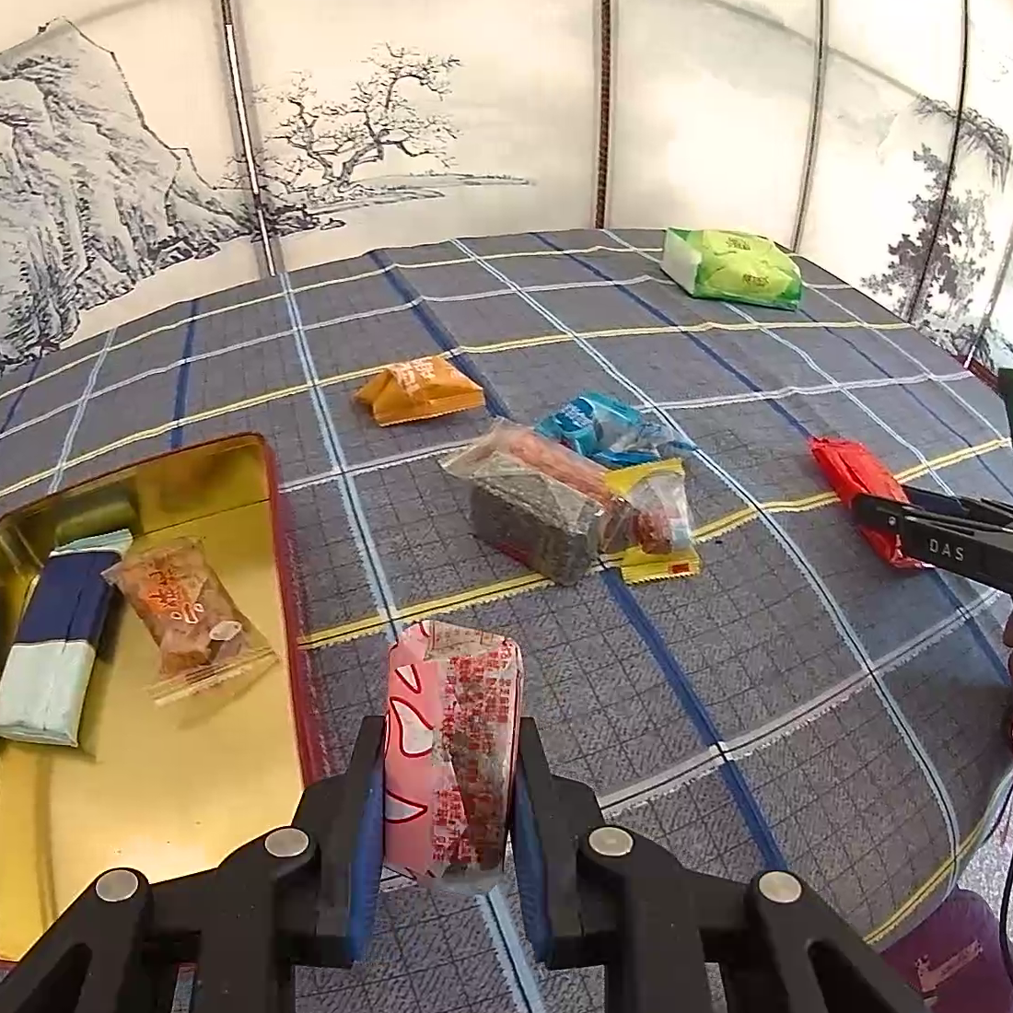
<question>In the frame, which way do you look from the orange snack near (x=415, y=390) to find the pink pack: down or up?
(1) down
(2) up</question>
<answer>1</answer>
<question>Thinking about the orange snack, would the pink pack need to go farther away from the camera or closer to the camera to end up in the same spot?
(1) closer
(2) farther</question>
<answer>2</answer>
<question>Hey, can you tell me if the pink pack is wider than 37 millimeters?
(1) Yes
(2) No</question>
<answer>2</answer>
